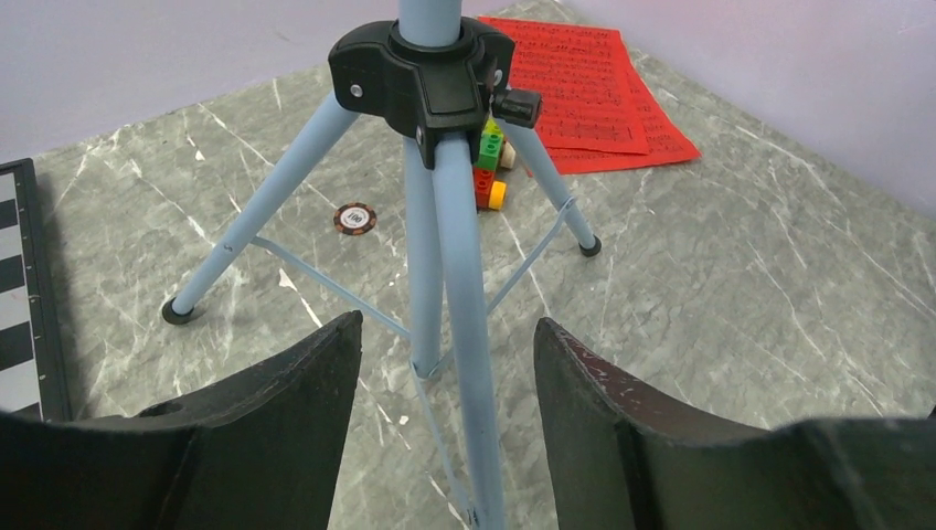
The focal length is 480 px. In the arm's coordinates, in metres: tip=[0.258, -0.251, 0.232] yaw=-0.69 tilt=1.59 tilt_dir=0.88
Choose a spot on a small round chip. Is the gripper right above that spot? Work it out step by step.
Small round chip: pixel (354, 219)
Where the gripper would land: (428, 503)
Offset right in the picture ≈ -0.086 m
Offset up in the picture ≈ 0.245 m
Picture right, in the arm's axes = (cos(yaw), sin(yaw)) = (cos(-0.69), sin(-0.69)) = (0.771, -0.637)
Picture up, in the arm's axes = (-sin(yaw), cos(yaw)) = (0.637, 0.771)
Move = offset right × picture right + offset up × picture up = -0.086 × (0.771, -0.637) + 0.245 × (0.637, 0.771) = (0.090, 0.244) m
New position = tip + move = (0.258, -0.251) + (0.090, 0.244) = (0.348, -0.007) m
Distance to move = √(0.090² + 0.244²) = 0.260 m
Lined up (within 0.02 m)? 0.260 ≥ 0.02, so no
